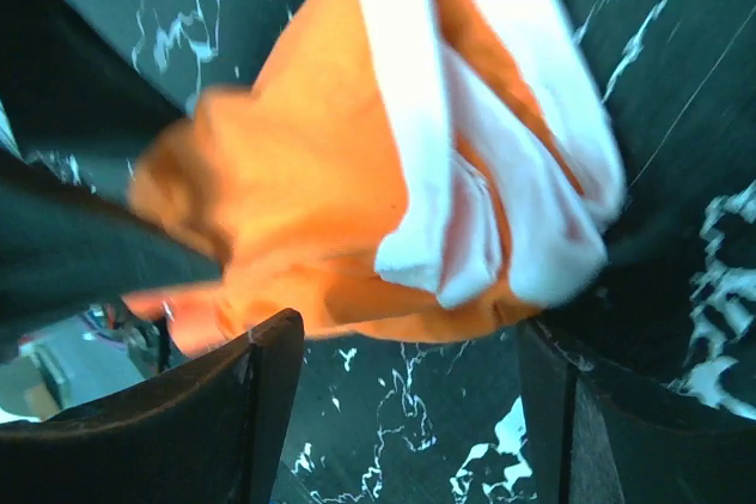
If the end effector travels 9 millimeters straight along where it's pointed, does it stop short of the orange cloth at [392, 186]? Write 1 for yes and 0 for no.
1

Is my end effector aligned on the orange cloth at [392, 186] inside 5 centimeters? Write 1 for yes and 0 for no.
1

